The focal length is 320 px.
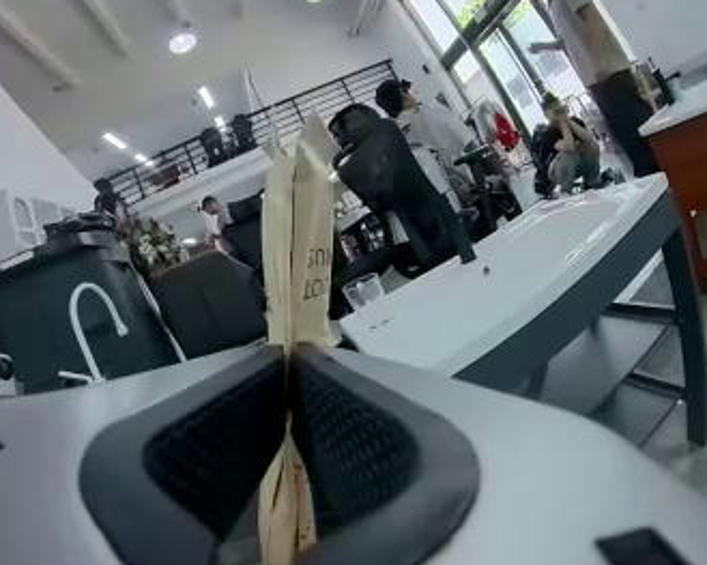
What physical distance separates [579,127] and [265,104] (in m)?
5.33

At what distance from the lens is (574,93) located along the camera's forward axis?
357.0cm

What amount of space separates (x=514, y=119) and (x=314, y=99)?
3.73 meters

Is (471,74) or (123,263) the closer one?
(123,263)

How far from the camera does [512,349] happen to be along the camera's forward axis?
46.3cm

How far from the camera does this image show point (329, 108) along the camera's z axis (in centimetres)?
576.9

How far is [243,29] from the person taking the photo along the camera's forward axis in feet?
15.66

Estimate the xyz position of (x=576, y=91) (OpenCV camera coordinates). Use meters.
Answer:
(3.103, -2.270, 3.508)

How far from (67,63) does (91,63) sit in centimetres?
46.5

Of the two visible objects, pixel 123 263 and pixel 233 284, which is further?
pixel 233 284

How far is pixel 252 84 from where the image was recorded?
522.8 cm

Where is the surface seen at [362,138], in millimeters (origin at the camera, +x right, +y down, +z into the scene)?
(51, -601, 1290)

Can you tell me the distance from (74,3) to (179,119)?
112.90 inches

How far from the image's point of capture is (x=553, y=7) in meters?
1.28

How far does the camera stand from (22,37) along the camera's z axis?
2.44 metres

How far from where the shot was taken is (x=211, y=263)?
1209 millimetres

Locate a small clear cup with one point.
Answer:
(366,291)

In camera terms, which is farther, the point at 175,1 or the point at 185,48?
the point at 185,48
